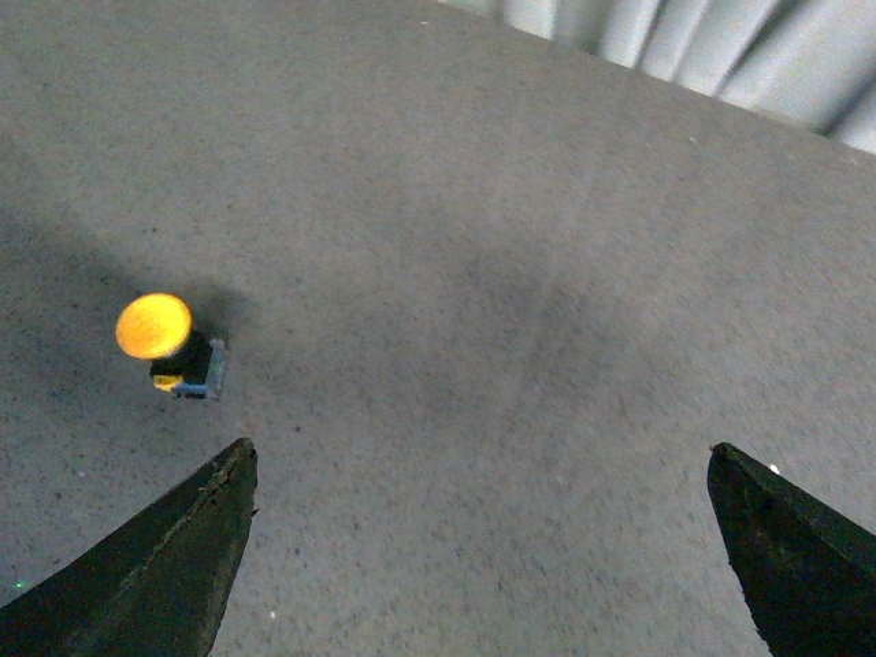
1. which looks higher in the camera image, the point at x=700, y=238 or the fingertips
the point at x=700, y=238
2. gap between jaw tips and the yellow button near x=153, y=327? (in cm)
24.8 cm
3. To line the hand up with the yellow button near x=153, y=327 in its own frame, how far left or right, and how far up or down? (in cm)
16.0 cm to the left, 7.2 cm down
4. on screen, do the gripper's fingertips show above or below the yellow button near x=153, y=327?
below
